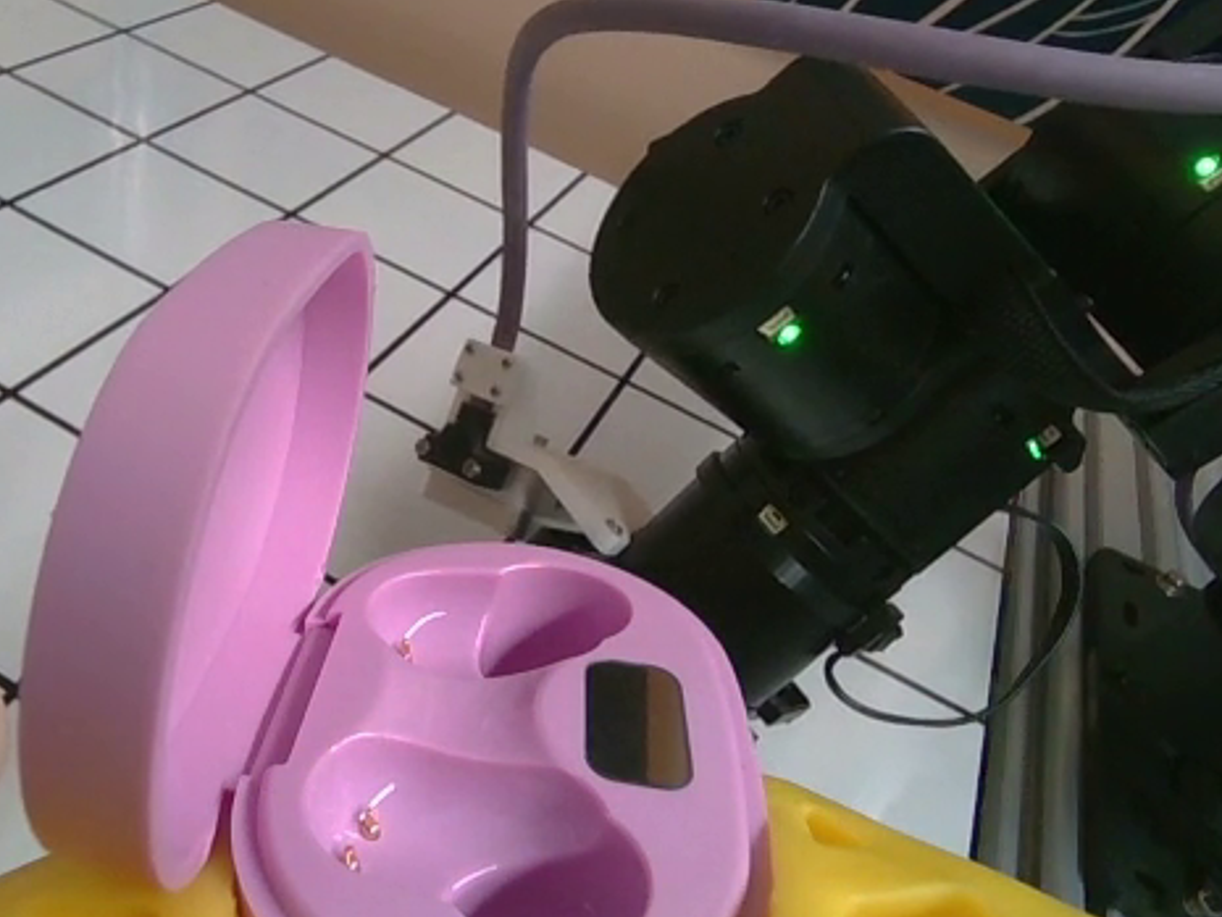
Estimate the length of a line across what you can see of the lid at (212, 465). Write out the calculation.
Actual size ~ 4.6 cm
Opposite edges: (90, 855), (289, 223)
Size in pixels = sqrt((289 - 90)**2 + (855 - 223)**2) = 663 px
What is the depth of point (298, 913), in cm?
6.7
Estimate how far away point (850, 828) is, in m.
0.08
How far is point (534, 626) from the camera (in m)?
0.11
